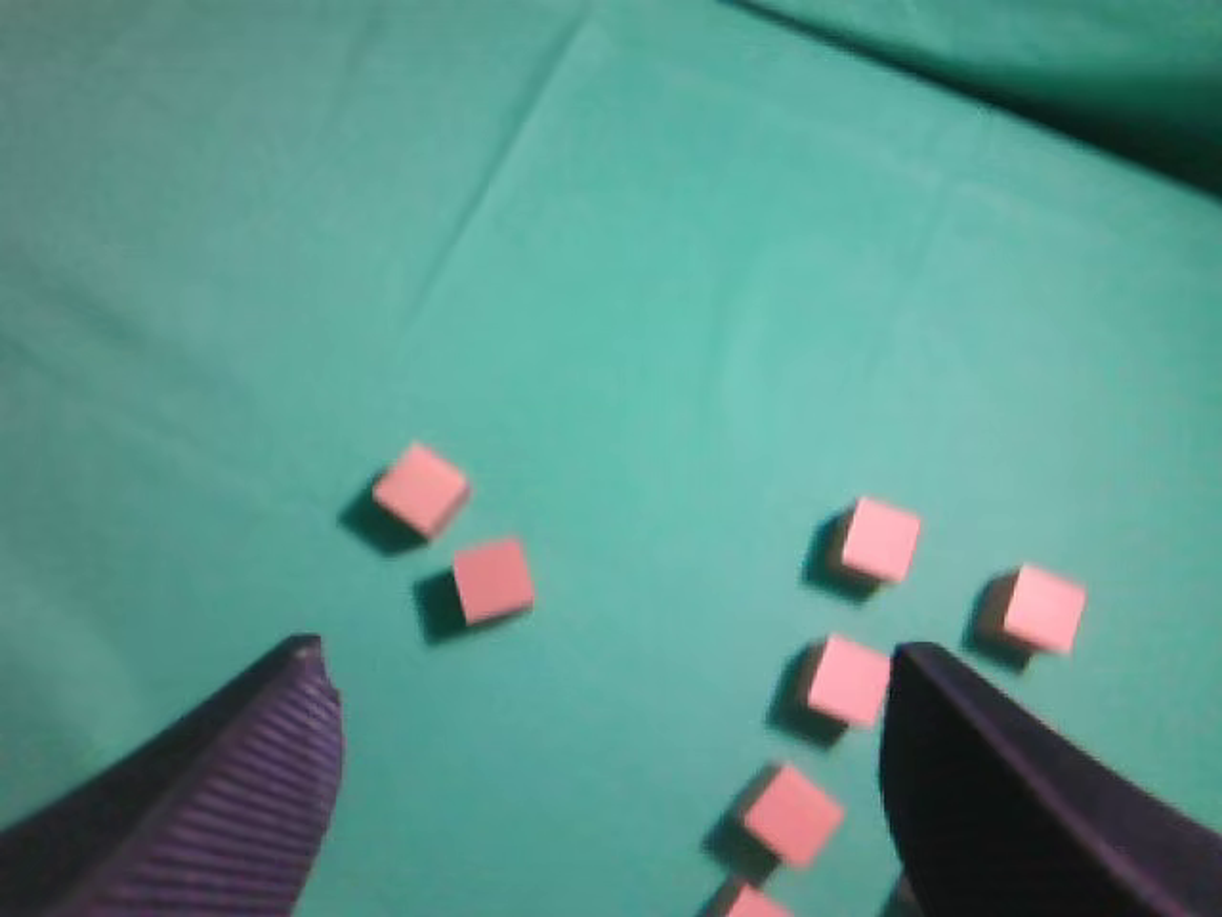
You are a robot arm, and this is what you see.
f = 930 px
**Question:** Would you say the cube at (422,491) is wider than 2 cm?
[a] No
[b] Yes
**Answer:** b

